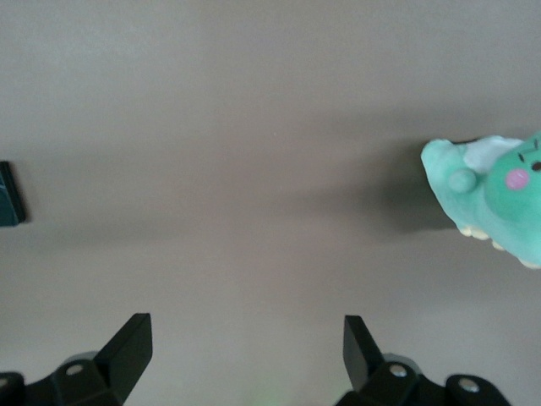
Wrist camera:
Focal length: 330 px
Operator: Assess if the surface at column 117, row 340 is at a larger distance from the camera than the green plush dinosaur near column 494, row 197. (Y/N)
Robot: N
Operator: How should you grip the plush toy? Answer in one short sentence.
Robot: Close your fingers gently around its soft body, since it will squash under pressure.
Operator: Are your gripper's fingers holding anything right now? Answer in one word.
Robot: No
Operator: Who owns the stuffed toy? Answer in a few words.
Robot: Can't tell from the photo.
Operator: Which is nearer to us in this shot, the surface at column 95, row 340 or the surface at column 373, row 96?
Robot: surface at column 373, row 96
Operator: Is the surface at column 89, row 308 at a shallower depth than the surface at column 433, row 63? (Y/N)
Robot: N
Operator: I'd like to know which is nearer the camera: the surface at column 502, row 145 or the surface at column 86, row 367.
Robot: surface at column 86, row 367
